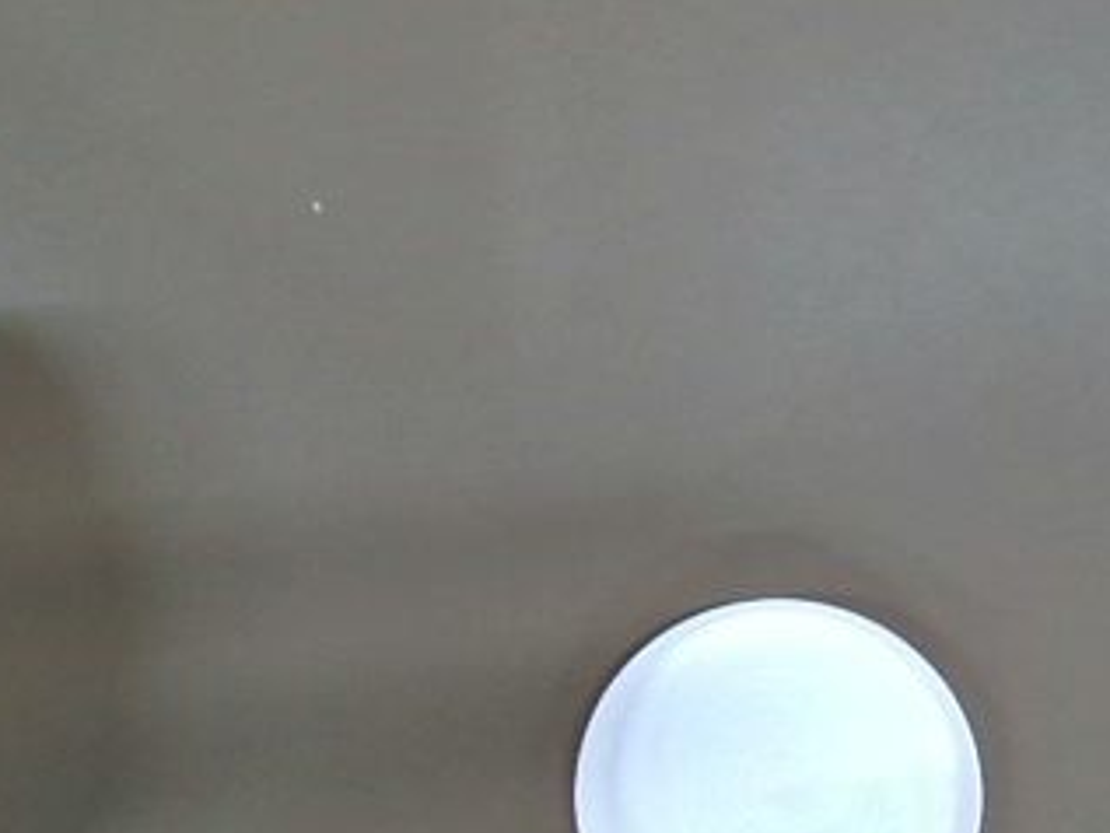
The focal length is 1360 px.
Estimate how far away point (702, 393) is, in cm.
61.5
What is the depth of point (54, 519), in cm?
62.5
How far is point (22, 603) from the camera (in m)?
0.628
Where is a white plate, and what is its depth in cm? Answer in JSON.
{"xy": [723, 775], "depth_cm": 62.2}
